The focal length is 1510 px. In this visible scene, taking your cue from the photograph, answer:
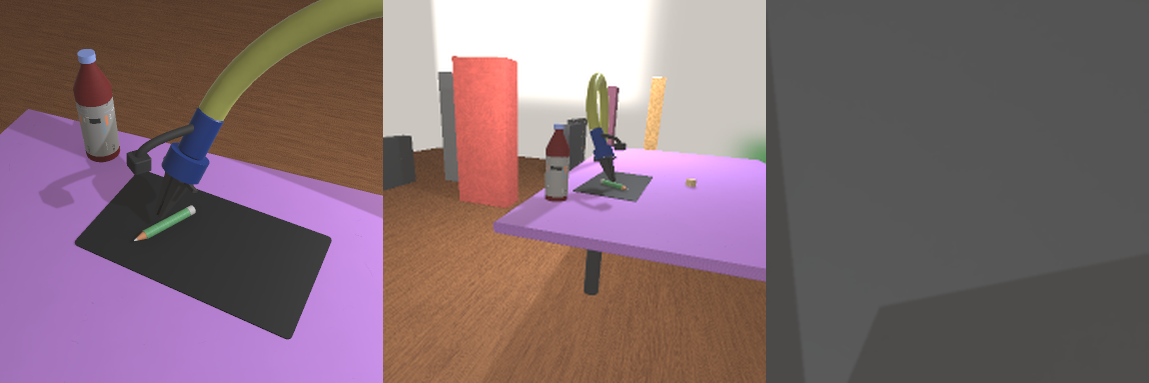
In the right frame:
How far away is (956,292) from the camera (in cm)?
13.4

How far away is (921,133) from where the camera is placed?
0.135 meters

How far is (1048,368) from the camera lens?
135 mm

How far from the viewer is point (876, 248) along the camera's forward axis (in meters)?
0.134

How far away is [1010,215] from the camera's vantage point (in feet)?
0.443

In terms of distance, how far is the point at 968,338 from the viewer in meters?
0.134
